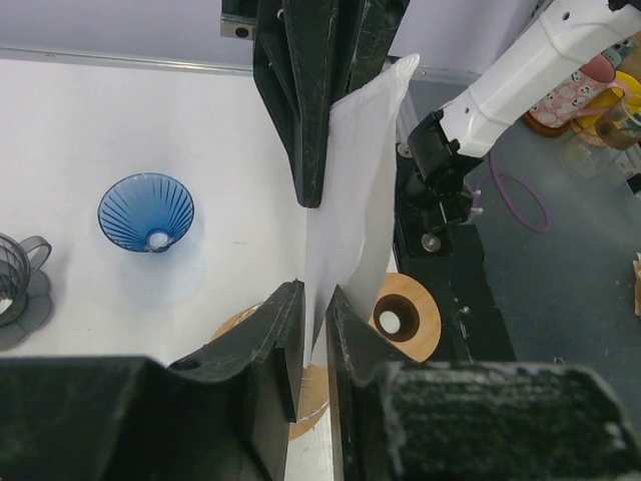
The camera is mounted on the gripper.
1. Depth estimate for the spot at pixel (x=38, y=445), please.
30 mm.
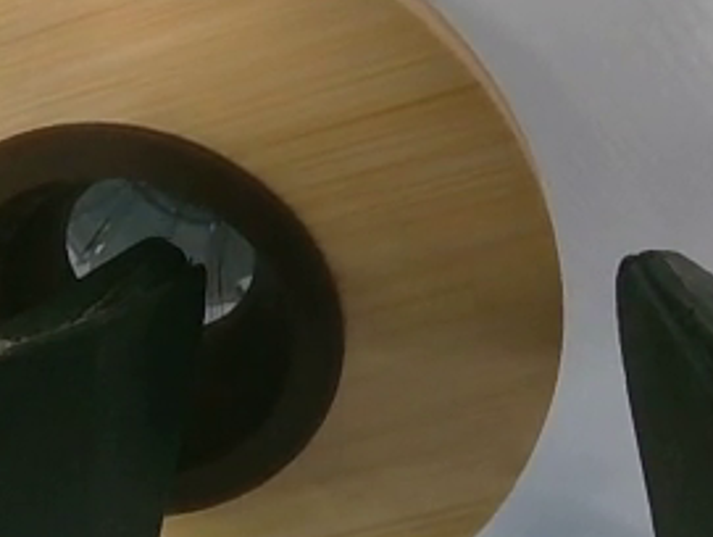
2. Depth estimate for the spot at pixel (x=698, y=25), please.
213 mm.
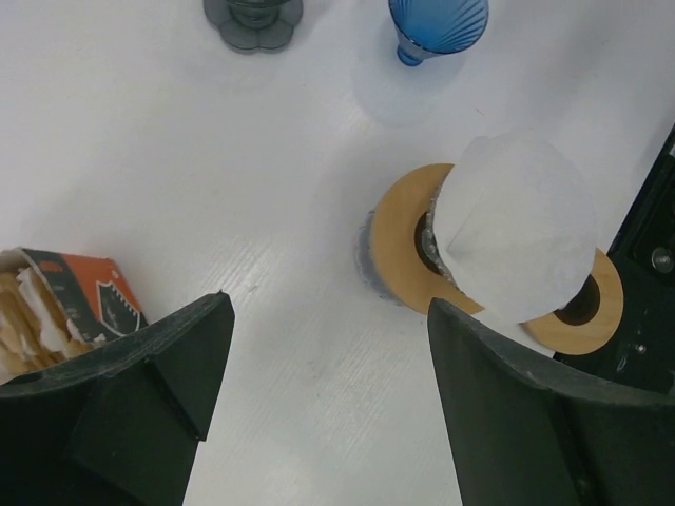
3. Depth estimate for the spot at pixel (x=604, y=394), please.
64 mm.
